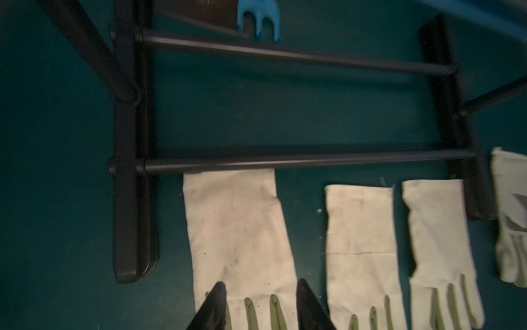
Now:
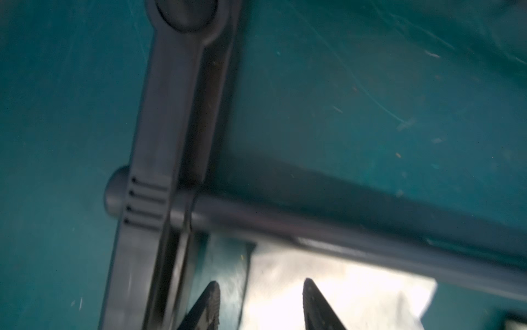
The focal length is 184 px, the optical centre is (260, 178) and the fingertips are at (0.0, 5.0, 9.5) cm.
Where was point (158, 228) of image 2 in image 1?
[132, 171]
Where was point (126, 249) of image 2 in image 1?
[119, 182]
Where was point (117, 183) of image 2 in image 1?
[111, 162]
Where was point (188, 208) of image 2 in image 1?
[143, 164]
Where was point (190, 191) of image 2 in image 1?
[142, 158]
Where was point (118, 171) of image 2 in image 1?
[110, 159]
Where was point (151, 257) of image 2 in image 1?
[132, 183]
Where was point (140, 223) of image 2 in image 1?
[123, 170]
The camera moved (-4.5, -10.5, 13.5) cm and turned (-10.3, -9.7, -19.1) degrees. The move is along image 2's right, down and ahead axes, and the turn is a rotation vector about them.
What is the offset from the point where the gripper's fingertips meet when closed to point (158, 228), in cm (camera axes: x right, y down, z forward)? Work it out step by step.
Match in image 1: (132, 171)
Lens distortion: small
Without the rotation = (132, 171) rotated by (10.3, 9.7, 19.1) degrees = (183, 105)
Parallax in y = 105 − 228 = -123 px
Pixels from centre = 105 − 178 = -73 px
Depth = (focal length × move down − pixels from centre × move ahead) ÷ parallax = (184 × (-10.5) − (-73) × 13.5) ÷ (-123) = (-1932 − (-985.5)) ÷ (-123) = -946.5 ÷ (-123) = 7.7 cm
Right of the camera ≈ -4.2 cm
Down from the camera ≈ 1.9 cm
From the fingertips = (right, down, depth) − fingertips = (-4.2, 1.9, 7.7) − (0.0, 5.0, 9.5) = (-4.2, -3.1, -1.8) cm
Between the fingers? no
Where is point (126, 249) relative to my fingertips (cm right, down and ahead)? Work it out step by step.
Match in image 1: (119, 182)
Lens distortion: small
Without the rotation = (119, 182) rotated by (10.3, 9.7, 19.1) degrees = (170, 112)
Parallax in y = 112 − 249 = -137 px
Pixels from centre = 112 − 178 = -66 px
Depth = (focal length × move down − pixels from centre × move ahead) ÷ parallax = (184 × (-10.5) − (-66) × 13.5) ÷ (-137) = (-1932 − (-891)) ÷ (-137) = -1041 ÷ (-137) = 7.6 cm
Right of the camera ≈ -5.5 cm
Down from the camera ≈ 2.7 cm
From the fingertips = (right, down, depth) − fingertips = (-5.5, 2.7, 7.6) − (0.0, 5.0, 9.5) = (-5.5, -2.3, -1.9) cm
Between the fingers? no
